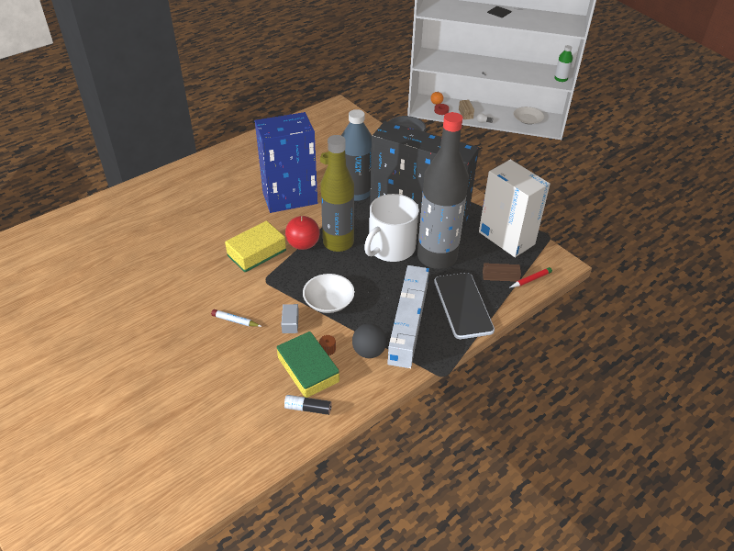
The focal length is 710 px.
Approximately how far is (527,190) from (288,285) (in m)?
0.46

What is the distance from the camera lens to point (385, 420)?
2169 mm

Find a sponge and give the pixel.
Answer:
(255, 246)

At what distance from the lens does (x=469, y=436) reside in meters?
2.13

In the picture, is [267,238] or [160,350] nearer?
[160,350]

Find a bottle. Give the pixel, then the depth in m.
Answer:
(338, 198), 1.256 m

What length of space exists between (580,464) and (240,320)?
1293 mm

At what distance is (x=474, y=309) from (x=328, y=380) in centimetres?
29.5

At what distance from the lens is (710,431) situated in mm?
2158

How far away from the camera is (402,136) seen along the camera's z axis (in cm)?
132.1

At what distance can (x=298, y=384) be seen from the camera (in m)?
1.11

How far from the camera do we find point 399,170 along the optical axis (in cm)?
134.6

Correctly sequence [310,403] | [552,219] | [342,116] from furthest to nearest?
[552,219]
[342,116]
[310,403]

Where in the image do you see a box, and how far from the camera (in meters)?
(513, 207), 1.279 meters

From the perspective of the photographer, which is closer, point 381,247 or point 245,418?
point 245,418

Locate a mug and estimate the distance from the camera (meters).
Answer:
[392, 236], 1.284 meters

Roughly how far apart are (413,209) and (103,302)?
581 mm

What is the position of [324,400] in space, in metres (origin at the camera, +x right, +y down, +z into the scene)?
(-0.065, 0.191, 1.084)

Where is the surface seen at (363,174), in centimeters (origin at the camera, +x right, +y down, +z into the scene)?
(-0.6, -20.2, 141.0)

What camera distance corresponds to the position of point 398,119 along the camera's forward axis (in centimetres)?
154.4

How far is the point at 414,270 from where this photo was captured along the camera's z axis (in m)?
1.25
